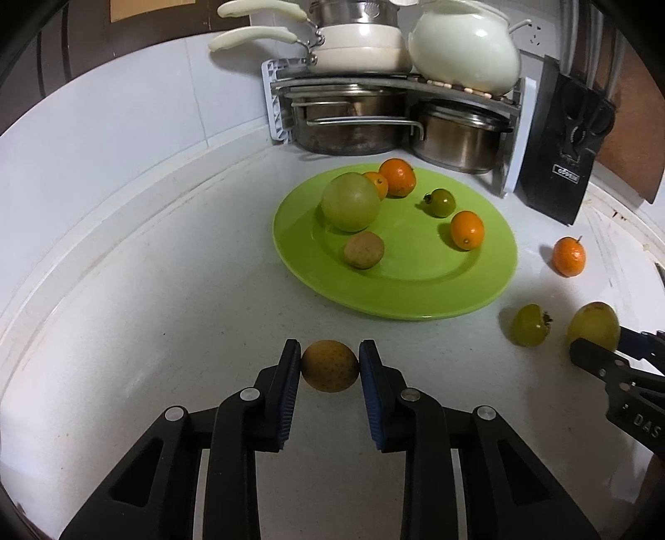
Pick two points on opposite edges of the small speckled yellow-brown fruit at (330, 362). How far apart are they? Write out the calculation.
Physical size ≈ 2.6 cm
Edges: (330, 339), (330, 393)
Apparent size = 393 - 339 = 54 px
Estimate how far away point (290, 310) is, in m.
0.177
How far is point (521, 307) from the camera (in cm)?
16.2
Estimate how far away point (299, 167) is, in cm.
34.6
